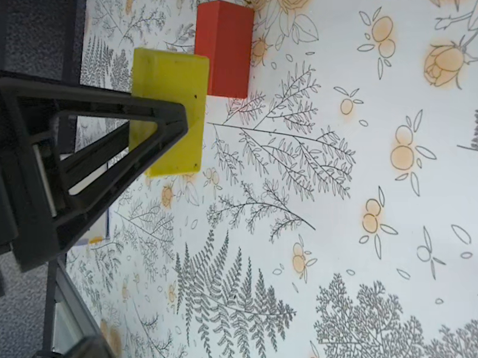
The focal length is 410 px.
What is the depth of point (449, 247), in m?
0.18
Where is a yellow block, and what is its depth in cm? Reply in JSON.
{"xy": [170, 77], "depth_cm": 20.3}
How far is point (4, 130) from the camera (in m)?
0.14
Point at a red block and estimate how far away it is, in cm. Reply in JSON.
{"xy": [223, 19], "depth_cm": 27.3}
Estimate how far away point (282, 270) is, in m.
0.26
